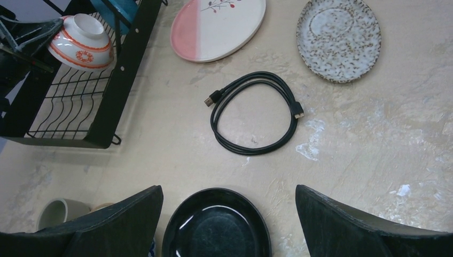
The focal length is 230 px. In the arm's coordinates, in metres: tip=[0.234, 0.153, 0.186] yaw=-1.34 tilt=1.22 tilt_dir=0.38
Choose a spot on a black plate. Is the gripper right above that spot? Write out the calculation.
Black plate: at (216, 227)
Spot straight below the gripper: (281, 216)
Offset right in the picture ≈ -0.087 m
Offset up in the picture ≈ -0.009 m
Picture right, in the arm's axes = (cos(yaw), sin(yaw)) = (cos(-1.34), sin(-1.34)) = (0.229, -0.973)
Picture up, in the arm's axes = (-sin(yaw), cos(yaw)) = (0.973, 0.229)
Move = offset right × picture right + offset up × picture up = -0.087 × (0.229, -0.973) + (-0.009) × (0.973, 0.229) = (-0.029, 0.083) m
Target = tip + move = (0.234, 0.153) + (-0.029, 0.083) = (0.205, 0.236) m
Distance to move = √((-0.029)² + 0.083²) = 0.088 m
Lined up (within 0.02 m)? 0.088 ≥ 0.02, so no
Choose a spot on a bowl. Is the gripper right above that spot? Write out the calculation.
Bowl: at (80, 47)
Spot straight below the gripper: (281, 216)
Offset right in the picture ≈ -0.290 m
Offset up in the picture ≈ 0.278 m
Picture right, in the arm's axes = (cos(yaw), sin(yaw)) = (cos(-1.34), sin(-1.34)) = (0.229, -0.973)
Picture up, in the arm's axes = (-sin(yaw), cos(yaw)) = (0.973, 0.229)
Move = offset right × picture right + offset up × picture up = -0.290 × (0.229, -0.973) + 0.278 × (0.973, 0.229) = (0.204, 0.346) m
Target = tip + move = (0.234, 0.153) + (0.204, 0.346) = (0.438, 0.499) m
Distance to move = √(0.204² + 0.346²) = 0.402 m
Lined up (within 0.02 m)? 0.402 ≥ 0.02, so no
